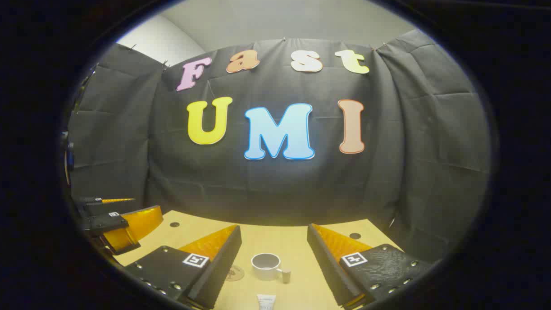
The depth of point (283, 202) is 71.5 centimetres.
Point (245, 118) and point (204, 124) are 25.5 centimetres apart.
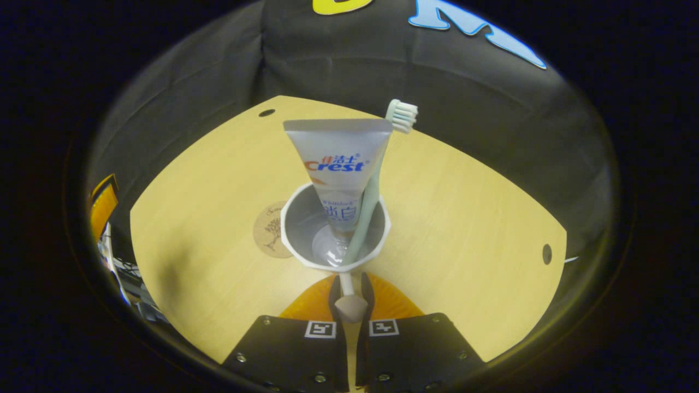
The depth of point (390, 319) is 6.7 centimetres.
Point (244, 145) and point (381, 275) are 44.7 centimetres apart.
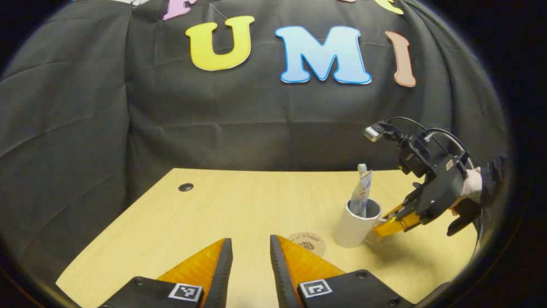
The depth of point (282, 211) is 47.2 centimetres.
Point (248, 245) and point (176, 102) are 78.9 centimetres apart.
